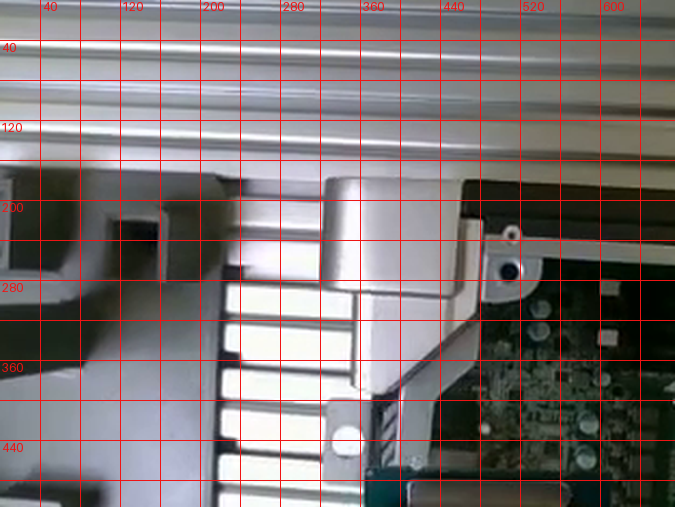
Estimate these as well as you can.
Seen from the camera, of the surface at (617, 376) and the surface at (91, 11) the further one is the surface at (91, 11).
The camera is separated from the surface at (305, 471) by 38.2 centimetres.
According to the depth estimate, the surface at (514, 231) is 21.0 centimetres from the camera.
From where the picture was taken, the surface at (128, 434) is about 39.3 centimetres away.
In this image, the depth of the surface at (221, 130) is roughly 39.8 centimetres.
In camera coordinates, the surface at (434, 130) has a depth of 38.3 centimetres.
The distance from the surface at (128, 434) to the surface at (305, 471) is 8.3 centimetres.
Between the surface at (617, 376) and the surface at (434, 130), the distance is 13.5 centimetres.
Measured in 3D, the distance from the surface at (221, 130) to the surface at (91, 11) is 8.2 centimetres.
